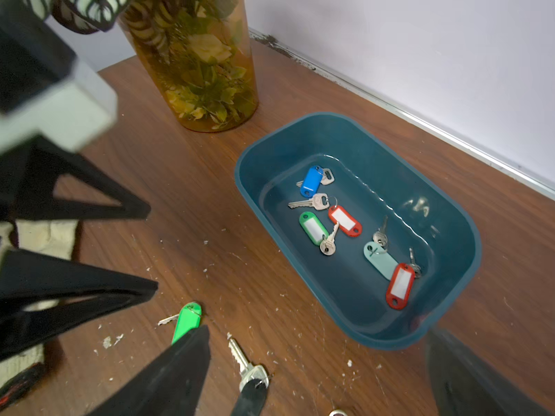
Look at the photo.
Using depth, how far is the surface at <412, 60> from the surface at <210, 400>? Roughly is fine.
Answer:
49 cm
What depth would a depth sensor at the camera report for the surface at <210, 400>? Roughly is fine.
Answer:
22 cm
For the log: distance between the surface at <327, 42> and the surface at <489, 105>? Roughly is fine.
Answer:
30 cm
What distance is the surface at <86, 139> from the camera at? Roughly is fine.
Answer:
13 cm
